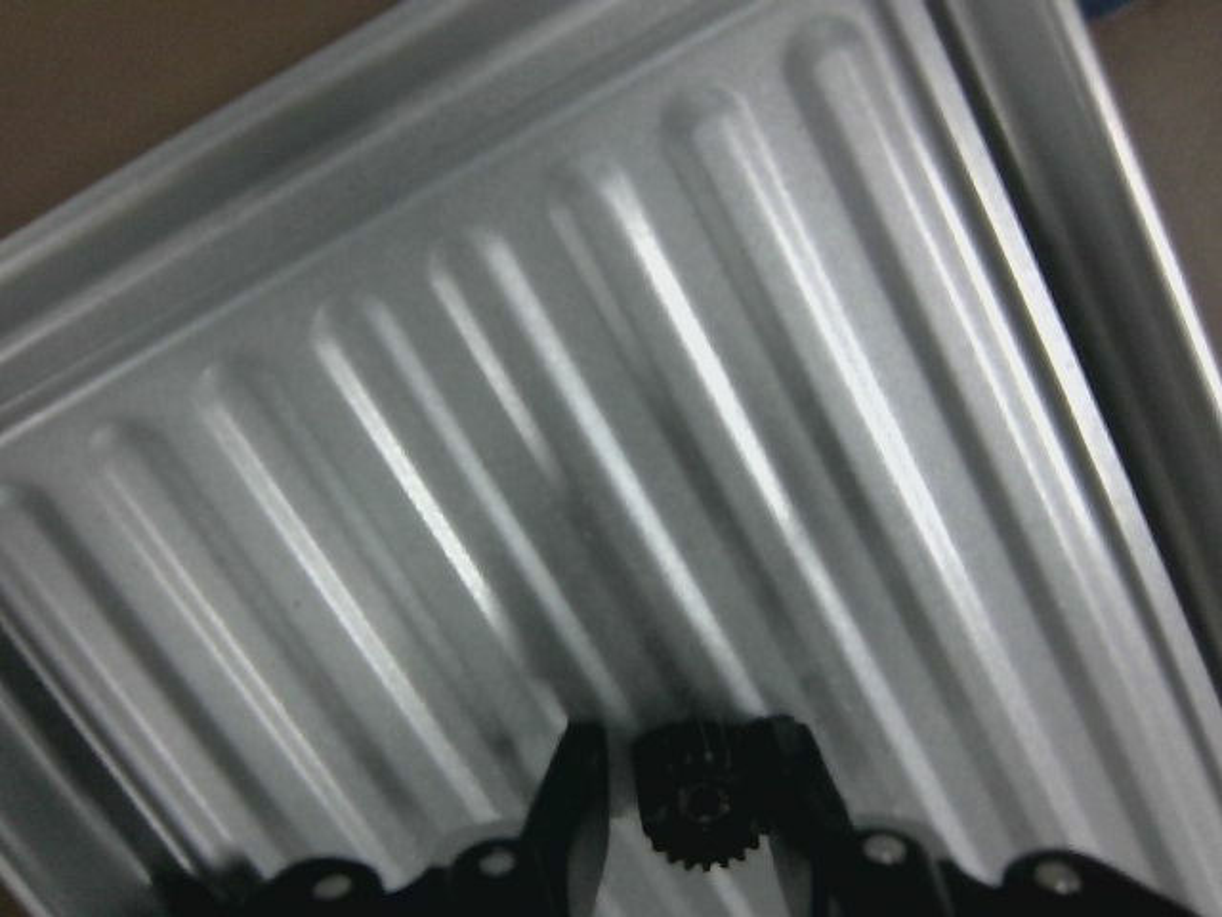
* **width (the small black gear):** 0.018 metres
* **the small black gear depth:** 0.144 metres
